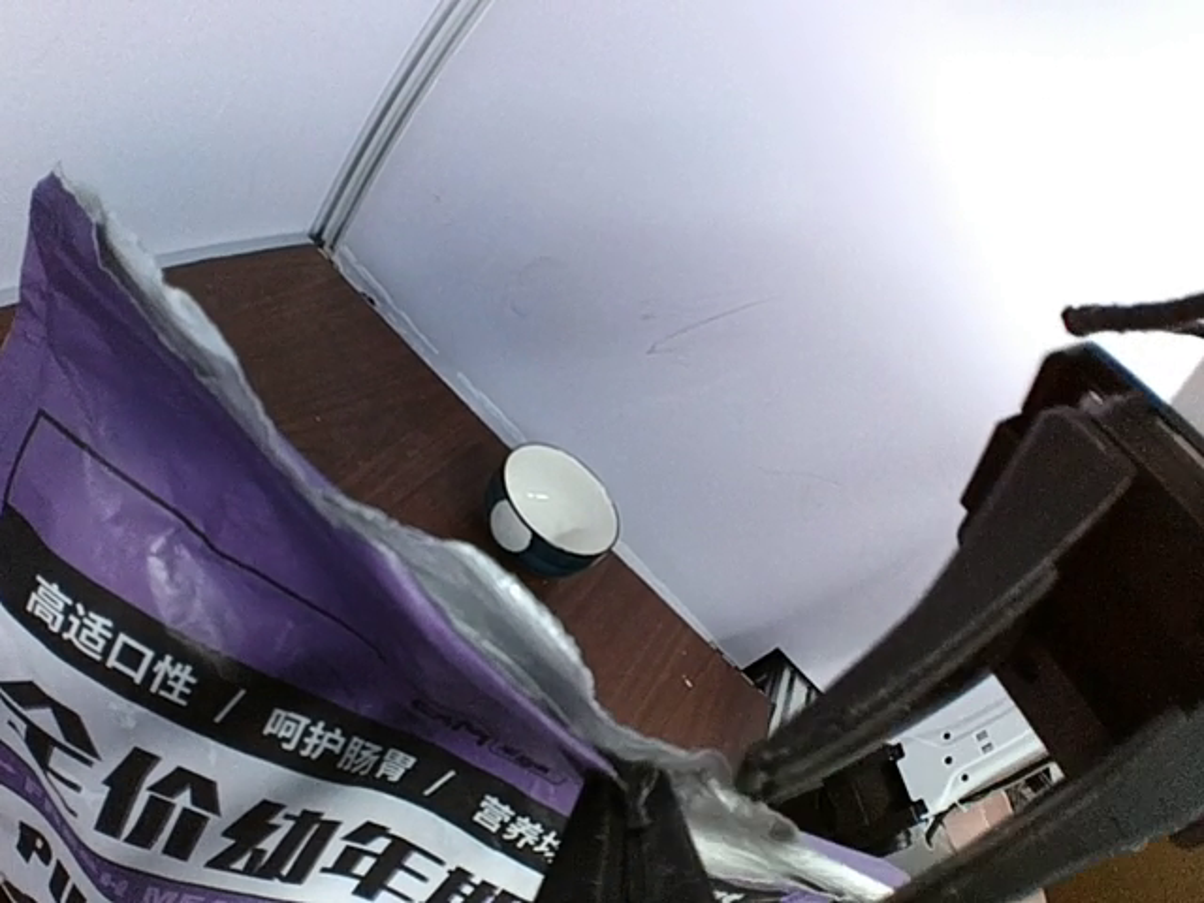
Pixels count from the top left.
Would you say the small dark cup at pixel [550, 512] is wider than 15 cm? Answer yes or no.
No.
How long would a straight line from the small dark cup at pixel [550, 512] to the bag at pixel [277, 695] be? Report lengths in centimeters. Roughly is fine.
The distance from the small dark cup at pixel [550, 512] to the bag at pixel [277, 695] is 41 cm.
depth from camera for the bag at pixel [277, 695]
Report lengths in centimeters. Roughly is fine.
The distance from the camera to the bag at pixel [277, 695] is 10 cm.
